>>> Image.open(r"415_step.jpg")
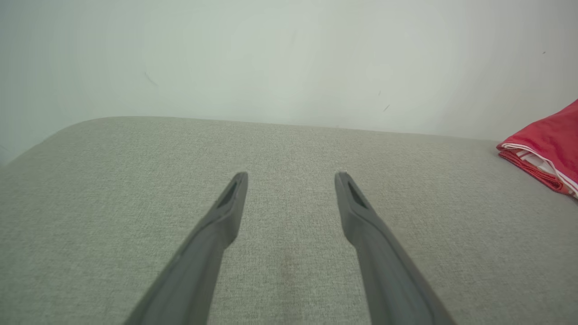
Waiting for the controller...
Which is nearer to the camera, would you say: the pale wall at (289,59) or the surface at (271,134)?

the surface at (271,134)

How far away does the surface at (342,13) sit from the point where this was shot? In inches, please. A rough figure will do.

17 in

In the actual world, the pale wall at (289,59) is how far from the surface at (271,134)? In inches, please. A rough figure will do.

9 in

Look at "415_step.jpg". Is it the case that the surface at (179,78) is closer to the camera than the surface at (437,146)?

no

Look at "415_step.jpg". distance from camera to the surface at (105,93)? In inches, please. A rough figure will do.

19 in

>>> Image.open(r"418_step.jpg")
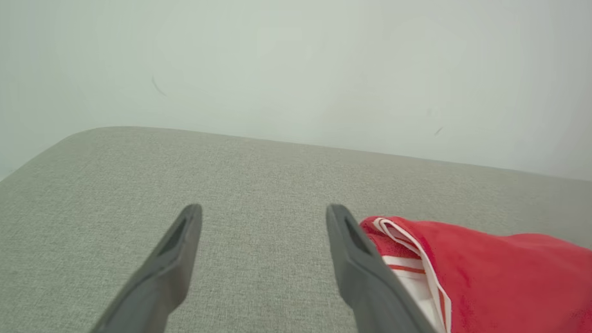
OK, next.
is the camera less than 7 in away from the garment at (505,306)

no

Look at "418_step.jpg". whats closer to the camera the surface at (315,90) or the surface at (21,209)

the surface at (21,209)

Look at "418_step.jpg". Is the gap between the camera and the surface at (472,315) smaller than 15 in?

yes

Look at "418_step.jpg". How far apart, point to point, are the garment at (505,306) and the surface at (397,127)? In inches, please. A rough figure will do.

18 in

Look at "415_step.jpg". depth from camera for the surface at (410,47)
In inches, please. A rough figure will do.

19 in

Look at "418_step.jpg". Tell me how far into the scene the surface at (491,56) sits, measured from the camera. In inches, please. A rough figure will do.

24 in

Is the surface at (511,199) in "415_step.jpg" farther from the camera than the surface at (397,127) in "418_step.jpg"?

no

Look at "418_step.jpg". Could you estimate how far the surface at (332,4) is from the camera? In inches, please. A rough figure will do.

21 in

